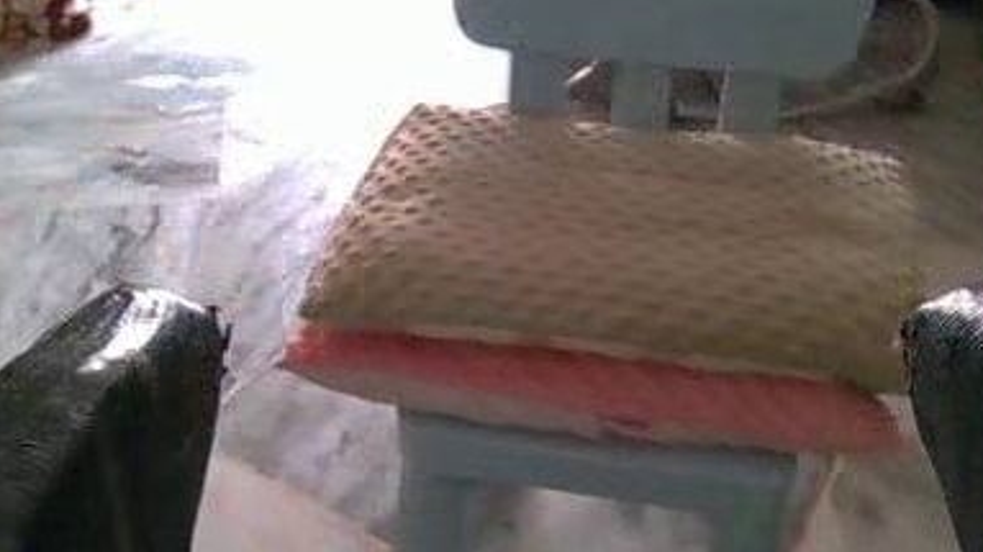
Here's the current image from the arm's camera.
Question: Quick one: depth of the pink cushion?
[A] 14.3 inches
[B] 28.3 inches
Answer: [B]

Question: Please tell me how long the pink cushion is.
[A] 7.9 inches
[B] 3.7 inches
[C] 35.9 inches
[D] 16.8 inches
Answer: [D]

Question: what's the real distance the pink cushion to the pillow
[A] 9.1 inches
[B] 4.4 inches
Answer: [B]

